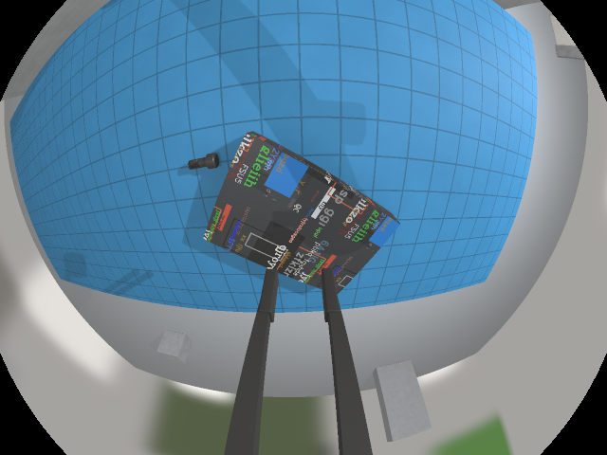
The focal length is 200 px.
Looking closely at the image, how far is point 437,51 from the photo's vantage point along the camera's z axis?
150mm

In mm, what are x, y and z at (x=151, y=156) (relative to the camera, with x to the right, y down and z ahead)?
(-205, -95, 211)

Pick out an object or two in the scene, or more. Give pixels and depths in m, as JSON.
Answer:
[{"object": "bolt", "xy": [205, 162], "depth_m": 0.208}, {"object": "book", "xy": [295, 215], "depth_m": 0.229}]

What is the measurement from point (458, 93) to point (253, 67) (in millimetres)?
264

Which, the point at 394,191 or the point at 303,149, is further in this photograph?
the point at 394,191

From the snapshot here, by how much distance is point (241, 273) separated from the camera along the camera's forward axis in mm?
312

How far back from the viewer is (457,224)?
0.28m

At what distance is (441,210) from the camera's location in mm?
266

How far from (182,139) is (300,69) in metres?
0.16

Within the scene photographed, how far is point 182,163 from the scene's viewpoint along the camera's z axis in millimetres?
220

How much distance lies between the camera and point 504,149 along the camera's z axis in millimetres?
209

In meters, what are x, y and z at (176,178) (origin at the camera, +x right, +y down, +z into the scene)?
(-0.168, -0.065, 0.230)

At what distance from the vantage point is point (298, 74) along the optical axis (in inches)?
7.00

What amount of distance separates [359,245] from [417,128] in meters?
0.17

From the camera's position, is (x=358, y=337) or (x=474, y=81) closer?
(x=474, y=81)

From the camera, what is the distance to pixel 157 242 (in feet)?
0.91

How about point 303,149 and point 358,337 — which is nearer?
point 303,149

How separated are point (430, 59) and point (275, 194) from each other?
0.866 ft
